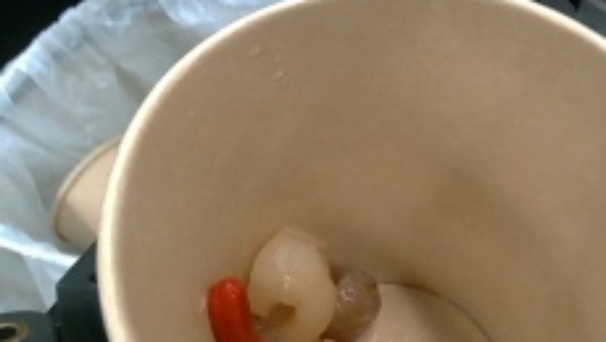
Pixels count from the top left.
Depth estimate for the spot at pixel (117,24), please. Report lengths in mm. Approximately 330mm.
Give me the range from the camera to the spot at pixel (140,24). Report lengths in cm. About 33.9cm from the camera.
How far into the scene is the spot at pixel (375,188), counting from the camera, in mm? The spot at pixel (375,188) sits about 140mm away.
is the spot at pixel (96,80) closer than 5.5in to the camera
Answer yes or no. no
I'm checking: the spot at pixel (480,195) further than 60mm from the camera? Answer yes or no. yes
